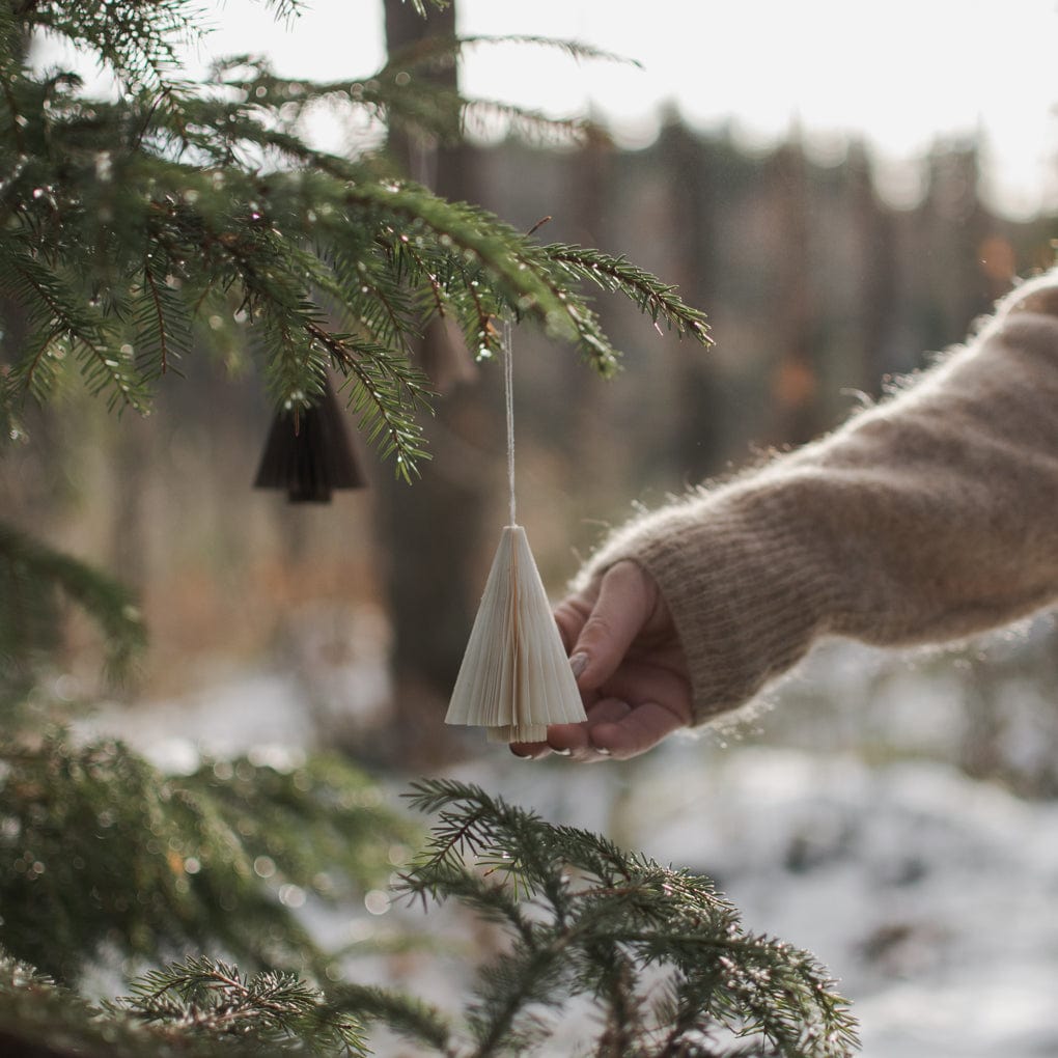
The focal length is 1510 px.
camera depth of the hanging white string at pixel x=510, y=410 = 693 mm.
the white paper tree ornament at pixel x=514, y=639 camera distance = 663 mm.
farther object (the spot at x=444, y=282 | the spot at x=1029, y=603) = The spot at x=1029, y=603.
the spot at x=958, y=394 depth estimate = 922 mm.
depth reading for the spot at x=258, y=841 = 1030 mm.
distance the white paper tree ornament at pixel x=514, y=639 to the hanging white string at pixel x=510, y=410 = 108 mm.
